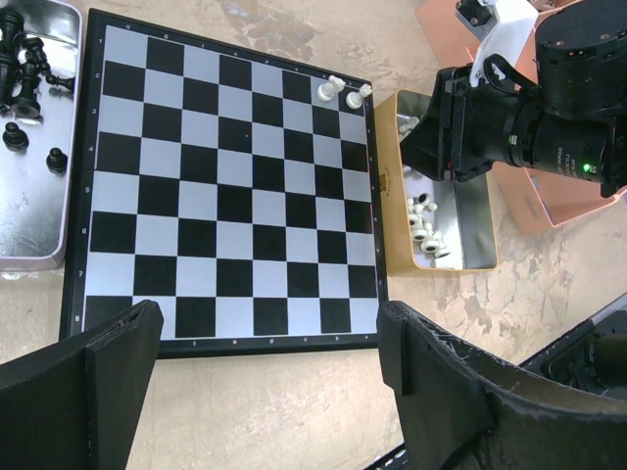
How far to the left or right of where the gripper is pointing is the metal tray seen at (x=5, y=235), in centimetres? Roughly is fine. left: 20 cm
